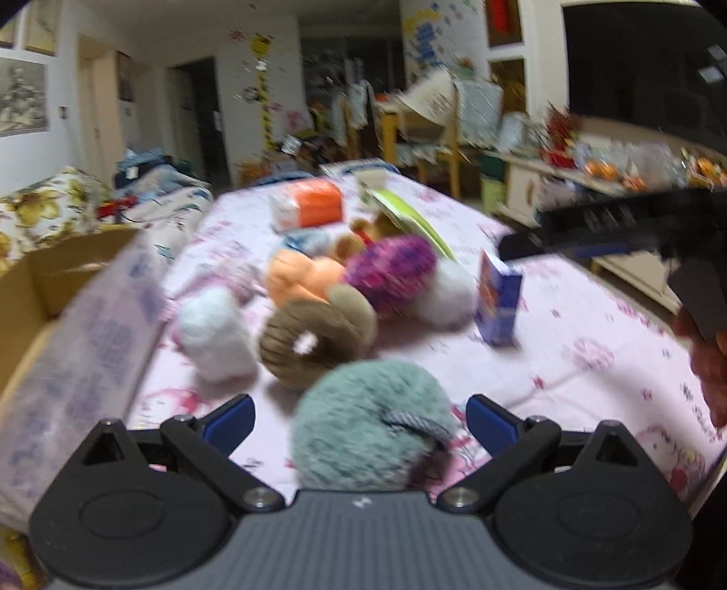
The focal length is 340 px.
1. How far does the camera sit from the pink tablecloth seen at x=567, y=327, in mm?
271 millimetres.
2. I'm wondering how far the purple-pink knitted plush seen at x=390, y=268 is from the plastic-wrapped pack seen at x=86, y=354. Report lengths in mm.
229 millimetres.
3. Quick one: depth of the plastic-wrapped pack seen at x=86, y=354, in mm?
170 millimetres.
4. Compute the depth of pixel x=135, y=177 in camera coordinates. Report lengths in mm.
1445 millimetres.
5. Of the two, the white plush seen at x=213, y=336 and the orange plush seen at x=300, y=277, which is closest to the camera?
The white plush.
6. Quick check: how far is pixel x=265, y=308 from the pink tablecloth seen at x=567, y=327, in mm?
292 millimetres.
